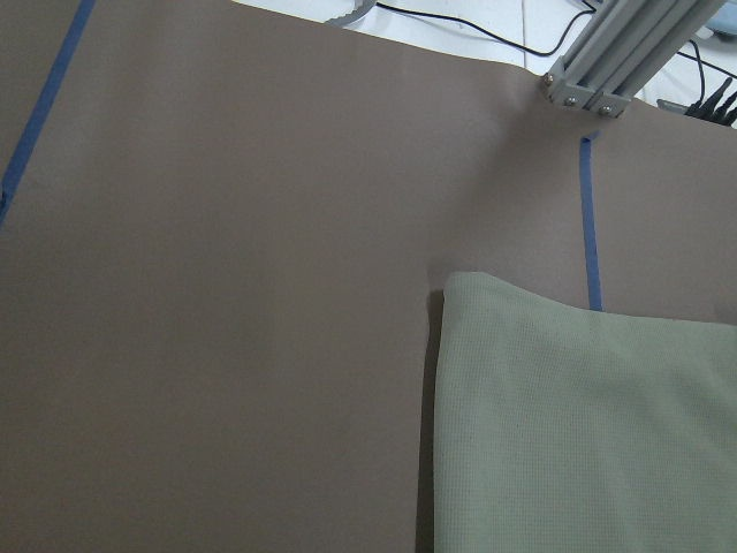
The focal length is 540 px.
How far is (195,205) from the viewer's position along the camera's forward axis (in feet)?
1.146

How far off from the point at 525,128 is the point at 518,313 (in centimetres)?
16.4

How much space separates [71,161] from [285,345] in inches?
7.12

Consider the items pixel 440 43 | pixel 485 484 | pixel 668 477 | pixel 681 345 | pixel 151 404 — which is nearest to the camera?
pixel 151 404

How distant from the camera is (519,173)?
42.0 cm

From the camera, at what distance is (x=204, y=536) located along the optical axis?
11.00 inches

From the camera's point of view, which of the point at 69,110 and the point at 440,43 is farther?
the point at 440,43

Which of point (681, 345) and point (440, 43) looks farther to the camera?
point (440, 43)

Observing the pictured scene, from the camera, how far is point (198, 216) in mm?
347

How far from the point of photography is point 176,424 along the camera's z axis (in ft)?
0.975

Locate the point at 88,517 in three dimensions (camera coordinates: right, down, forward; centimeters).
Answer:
(-14.3, 12.1, 27.1)

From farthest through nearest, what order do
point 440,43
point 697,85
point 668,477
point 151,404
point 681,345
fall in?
point 697,85 > point 440,43 > point 681,345 > point 668,477 > point 151,404

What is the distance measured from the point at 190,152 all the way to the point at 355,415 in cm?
20.6

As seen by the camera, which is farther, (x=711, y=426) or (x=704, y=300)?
(x=704, y=300)

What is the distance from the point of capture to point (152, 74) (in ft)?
1.245

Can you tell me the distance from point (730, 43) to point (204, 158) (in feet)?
2.438

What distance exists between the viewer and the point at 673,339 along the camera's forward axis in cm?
39.3

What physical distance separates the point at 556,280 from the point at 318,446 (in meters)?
0.208

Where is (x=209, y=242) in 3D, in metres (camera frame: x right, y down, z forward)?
(-0.102, -0.024, 0.342)

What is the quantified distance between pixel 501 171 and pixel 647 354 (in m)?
0.172

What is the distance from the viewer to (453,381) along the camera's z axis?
34.2cm

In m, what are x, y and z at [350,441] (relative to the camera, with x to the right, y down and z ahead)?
(-0.011, 0.095, 0.314)

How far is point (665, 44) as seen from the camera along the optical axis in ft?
1.292
